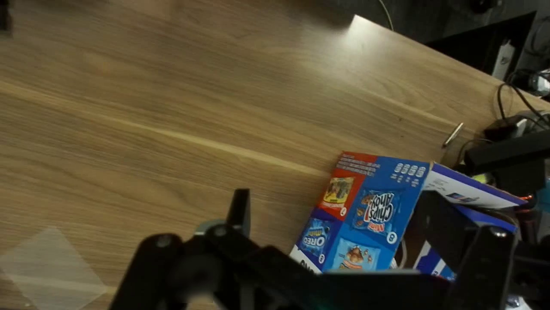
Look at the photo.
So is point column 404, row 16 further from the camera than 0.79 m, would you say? yes
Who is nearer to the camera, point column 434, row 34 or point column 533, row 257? point column 533, row 257
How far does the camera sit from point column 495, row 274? 0.09 m
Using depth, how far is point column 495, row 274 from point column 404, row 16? 1.63 m
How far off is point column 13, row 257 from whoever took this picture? 0.47 m
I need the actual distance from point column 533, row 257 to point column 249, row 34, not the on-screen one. 0.49 m
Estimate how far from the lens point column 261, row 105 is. 0.53 m
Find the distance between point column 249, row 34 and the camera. 0.51 m
